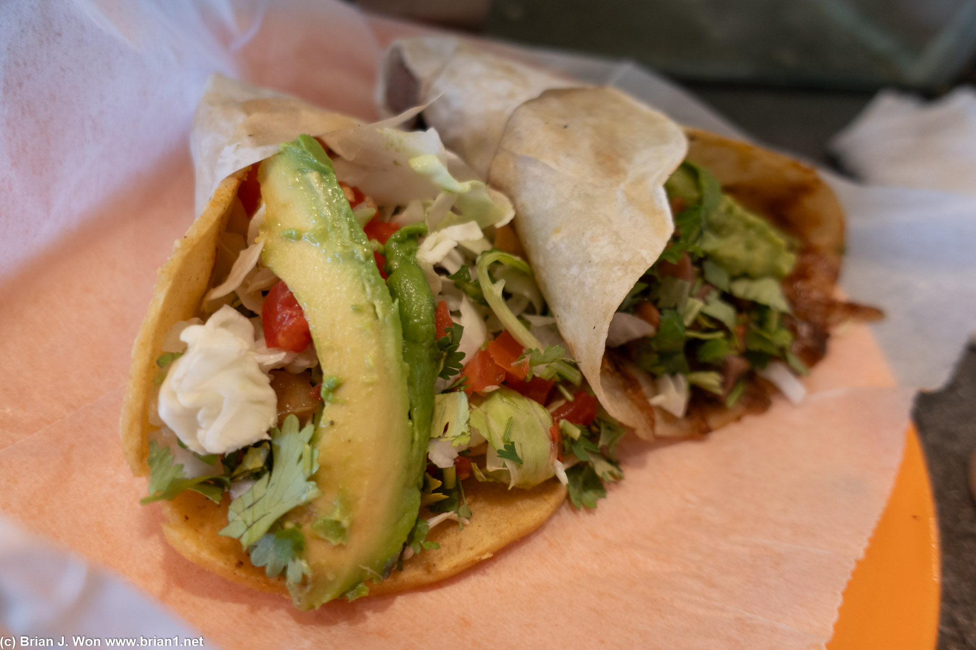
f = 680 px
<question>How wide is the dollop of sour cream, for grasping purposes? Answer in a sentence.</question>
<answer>The estimated width of the dollop of sour cream is 2.9 cm.</answer>
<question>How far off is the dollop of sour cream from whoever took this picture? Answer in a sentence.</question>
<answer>Along the camera's viewing axis, the dollop of sour cream is 12.9 cm out.</answer>
